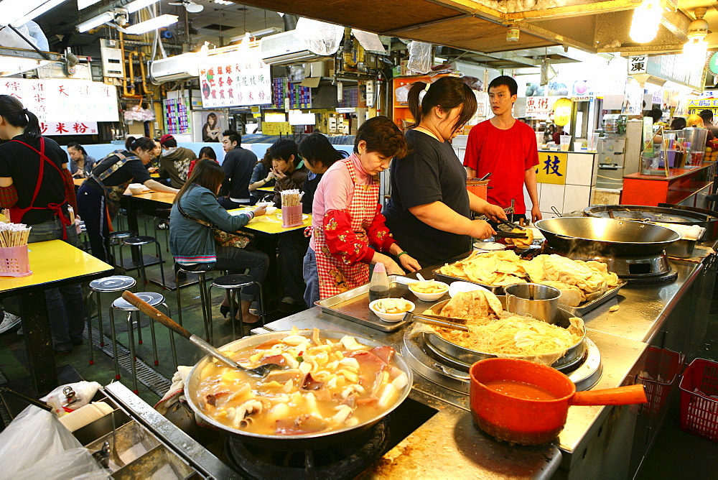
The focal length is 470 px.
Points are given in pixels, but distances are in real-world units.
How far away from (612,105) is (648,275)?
23.1 feet

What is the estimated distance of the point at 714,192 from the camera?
7.75 meters

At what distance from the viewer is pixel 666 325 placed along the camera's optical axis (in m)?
2.00

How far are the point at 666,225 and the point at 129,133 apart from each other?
542 inches

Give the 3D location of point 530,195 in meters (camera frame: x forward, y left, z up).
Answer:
(4.19, -1.54, 0.40)

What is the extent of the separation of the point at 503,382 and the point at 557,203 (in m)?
7.42

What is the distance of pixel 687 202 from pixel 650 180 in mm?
1843

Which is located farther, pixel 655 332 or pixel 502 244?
pixel 502 244

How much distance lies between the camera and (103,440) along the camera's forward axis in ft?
4.16

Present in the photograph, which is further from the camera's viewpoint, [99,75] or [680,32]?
[99,75]

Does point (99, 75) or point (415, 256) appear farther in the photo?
point (99, 75)

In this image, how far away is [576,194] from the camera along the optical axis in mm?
7668

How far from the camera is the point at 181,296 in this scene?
5770 mm

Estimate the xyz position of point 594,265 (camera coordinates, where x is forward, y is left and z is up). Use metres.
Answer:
(2.12, -1.07, -0.12)

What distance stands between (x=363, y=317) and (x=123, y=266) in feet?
20.0

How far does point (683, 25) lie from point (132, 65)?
12119 mm

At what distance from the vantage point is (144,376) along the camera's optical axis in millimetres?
3760

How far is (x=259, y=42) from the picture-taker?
27.2 feet

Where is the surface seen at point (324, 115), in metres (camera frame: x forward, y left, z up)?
(10.11, 0.75, 2.70)

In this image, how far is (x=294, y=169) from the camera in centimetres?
552

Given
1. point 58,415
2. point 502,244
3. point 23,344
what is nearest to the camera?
point 58,415

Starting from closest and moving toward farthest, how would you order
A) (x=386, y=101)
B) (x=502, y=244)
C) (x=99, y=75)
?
(x=502, y=244) < (x=386, y=101) < (x=99, y=75)

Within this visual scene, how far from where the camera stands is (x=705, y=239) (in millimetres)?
2996
